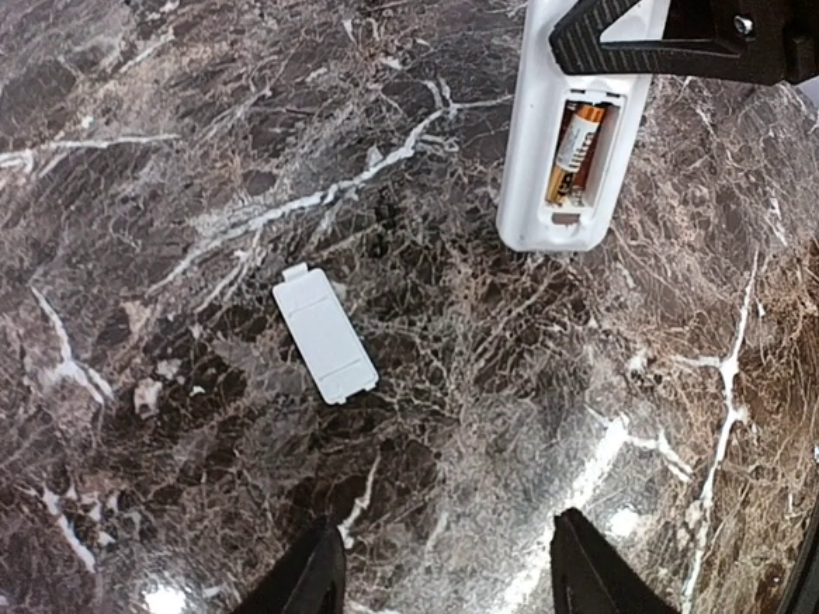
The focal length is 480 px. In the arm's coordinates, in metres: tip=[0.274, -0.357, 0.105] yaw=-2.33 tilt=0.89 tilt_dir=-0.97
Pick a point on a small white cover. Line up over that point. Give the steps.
Small white cover: at (332, 350)
Spot straight below the gripper: (390, 515)
Offset right in the picture ≈ -0.026 m
Offset up in the picture ≈ 0.066 m
Picture right, in the arm's axes = (cos(yaw), sin(yaw)) = (cos(-2.33), sin(-2.33)) = (-0.688, -0.725)
Picture up, in the arm's axes = (-sin(yaw), cos(yaw)) = (0.725, -0.688)
Move = offset right × picture right + offset up × picture up = -0.026 × (-0.688, -0.725) + 0.066 × (0.725, -0.688) = (0.066, -0.027) m
Goal = tip + move = (0.274, -0.357) + (0.066, -0.027) = (0.340, -0.384) m
Distance to move = √(0.066² + (-0.027)²) = 0.071 m
Lined up already (within 0.02 m)? 0.071 ≥ 0.02, so no
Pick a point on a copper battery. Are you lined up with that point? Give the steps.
Copper battery: at (579, 135)
Spot straight below the gripper: (390, 515)
Offset right in the picture ≈ 0.054 m
Offset up in the picture ≈ 0.127 m
Picture right, in the arm's axes = (cos(yaw), sin(yaw)) = (cos(-2.33), sin(-2.33)) = (-0.688, -0.725)
Picture up, in the arm's axes = (-sin(yaw), cos(yaw)) = (0.725, -0.688)
Move = offset right × picture right + offset up × picture up = 0.054 × (-0.688, -0.725) + 0.127 × (0.725, -0.688) = (0.055, -0.127) m
Goal = tip + move = (0.274, -0.357) + (0.055, -0.127) = (0.329, -0.484) m
Distance to move = √(0.055² + (-0.127)²) = 0.138 m
Lined up (within 0.02 m)? 0.138 ≥ 0.02, so no
